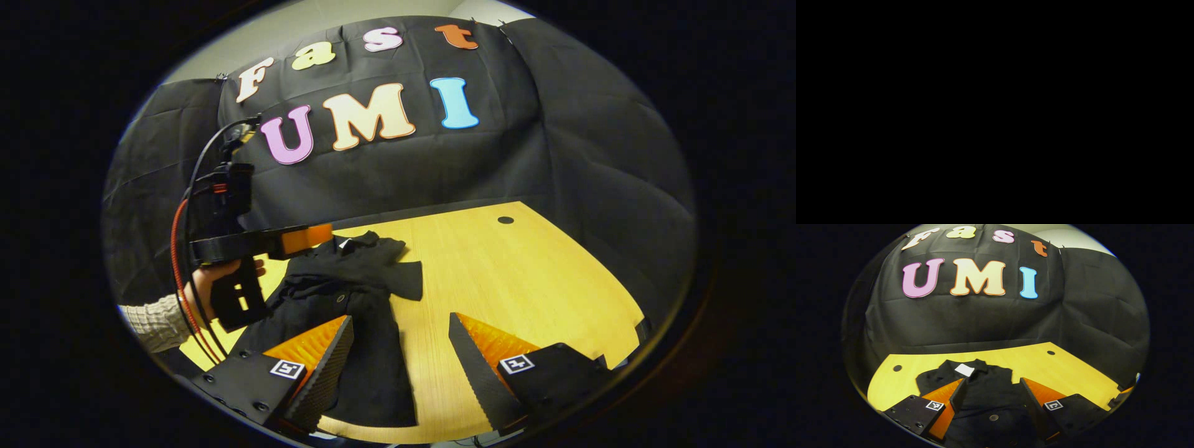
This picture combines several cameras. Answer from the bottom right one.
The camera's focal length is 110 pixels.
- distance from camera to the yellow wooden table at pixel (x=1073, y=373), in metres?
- 0.347m
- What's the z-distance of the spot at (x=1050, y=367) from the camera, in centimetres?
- 40.4cm
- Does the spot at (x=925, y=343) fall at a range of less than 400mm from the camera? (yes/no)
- no
